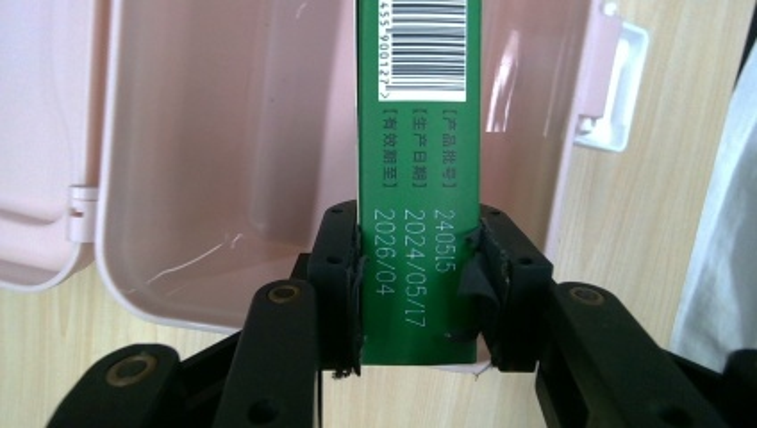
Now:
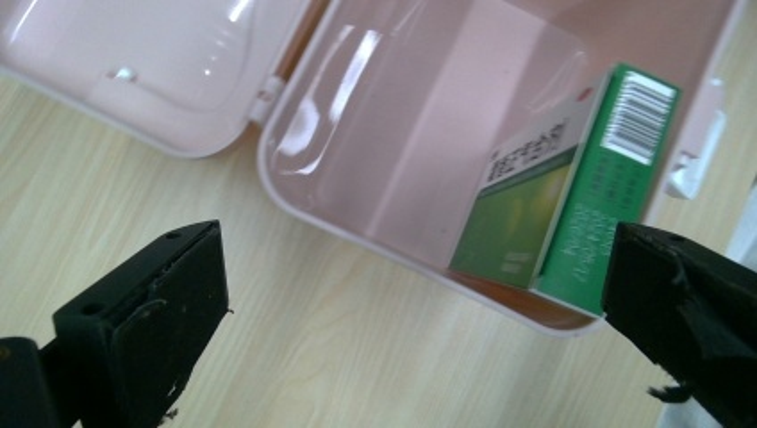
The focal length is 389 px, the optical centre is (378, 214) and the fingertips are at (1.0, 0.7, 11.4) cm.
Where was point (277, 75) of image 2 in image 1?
[84, 184]
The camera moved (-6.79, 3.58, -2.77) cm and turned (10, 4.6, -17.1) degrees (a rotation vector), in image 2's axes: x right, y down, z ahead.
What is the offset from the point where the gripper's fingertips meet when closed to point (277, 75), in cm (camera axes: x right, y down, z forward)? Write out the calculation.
Same point in image 1: (84, 184)
Lens distortion: small
Corrected for the turn = (84, 184) rotated by (-10, -4.6, 17.1) degrees = (51, 157)
Parallax in x = 51 - 277 = -226 px
Pixels from centre = 51 - 378 = -327 px
Depth = (focal length * move right - pixels from centre * move ahead) / parallax = (389 * (-6.79) - (-327) * (-2.77)) / (-226) = (-2641.31 - 905.79) / (-226) = -3547.1 / (-226) = 15.7 cm
Right of the camera = (x - centre x) * depth / focal length = (277 - 378) * 15.7 / 389 = -4.1 cm
Down from the camera = (y - centre y) * depth / focal length = (75 - 214) * 15.7 / 389 = -5.6 cm
From the fingertips = (right, down, depth) - fingertips = (-4.1, -5.6, 15.7) - (1.0, 0.7, 11.4) = (-5.1, -6.3, 4.3) cm
Between the fingers? no
